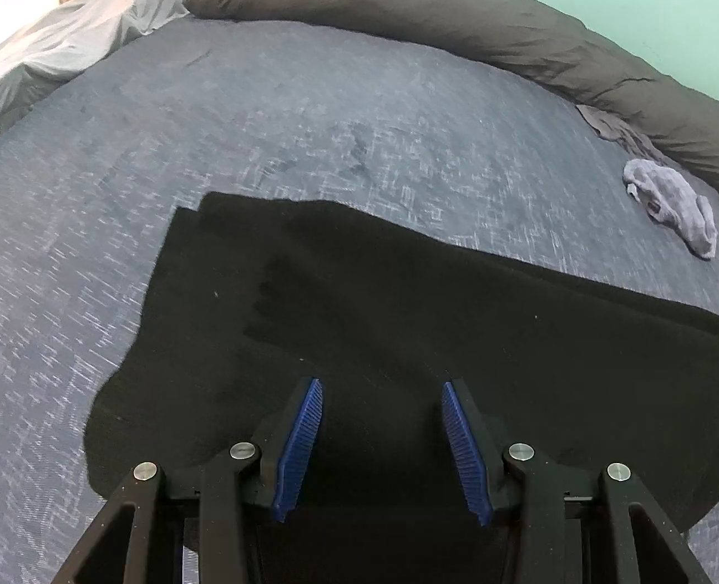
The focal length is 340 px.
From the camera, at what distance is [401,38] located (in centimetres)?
56.0

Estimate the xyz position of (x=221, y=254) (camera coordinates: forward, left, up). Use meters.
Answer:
(0.183, 0.079, 0.021)

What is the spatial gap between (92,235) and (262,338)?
0.607ft

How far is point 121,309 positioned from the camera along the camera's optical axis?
0.181 meters

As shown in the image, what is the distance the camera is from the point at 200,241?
188mm

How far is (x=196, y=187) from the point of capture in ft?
0.831

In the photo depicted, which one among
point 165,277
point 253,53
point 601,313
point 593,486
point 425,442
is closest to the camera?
point 593,486

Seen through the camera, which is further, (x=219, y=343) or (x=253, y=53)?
(x=253, y=53)

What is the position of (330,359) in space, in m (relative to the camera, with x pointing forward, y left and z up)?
(0.163, 0.014, -0.032)

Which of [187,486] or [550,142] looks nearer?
[187,486]

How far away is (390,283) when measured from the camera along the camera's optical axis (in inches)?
7.48

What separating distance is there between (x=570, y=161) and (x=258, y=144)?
1.314 feet

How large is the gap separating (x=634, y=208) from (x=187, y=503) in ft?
1.813

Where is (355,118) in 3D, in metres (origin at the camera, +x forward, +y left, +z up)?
(0.347, 0.006, 0.192)

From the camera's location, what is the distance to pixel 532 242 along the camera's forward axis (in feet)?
0.897

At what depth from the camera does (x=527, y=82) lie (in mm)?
548

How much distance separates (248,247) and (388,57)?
0.503m

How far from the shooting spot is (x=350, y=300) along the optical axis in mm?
180

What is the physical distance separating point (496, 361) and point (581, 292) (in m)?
0.109

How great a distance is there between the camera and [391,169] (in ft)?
0.983

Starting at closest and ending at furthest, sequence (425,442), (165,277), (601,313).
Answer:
(425,442) < (165,277) < (601,313)

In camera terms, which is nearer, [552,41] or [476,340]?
[476,340]

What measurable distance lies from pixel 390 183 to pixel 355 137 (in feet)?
0.260
